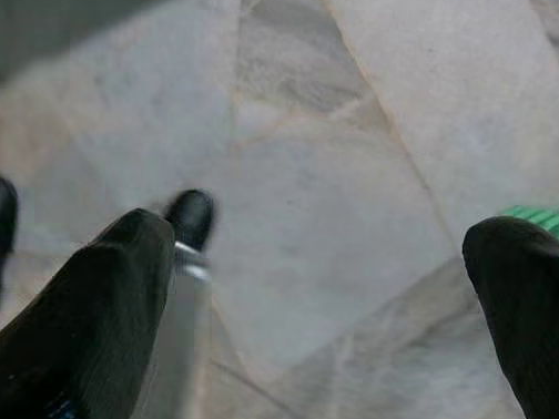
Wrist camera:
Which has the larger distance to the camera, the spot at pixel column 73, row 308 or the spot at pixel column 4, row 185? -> the spot at pixel column 4, row 185
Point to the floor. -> column 372, row 160
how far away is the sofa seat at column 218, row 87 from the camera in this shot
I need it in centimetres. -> not in view
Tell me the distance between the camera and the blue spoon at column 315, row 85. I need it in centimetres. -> can't see any blue spoon
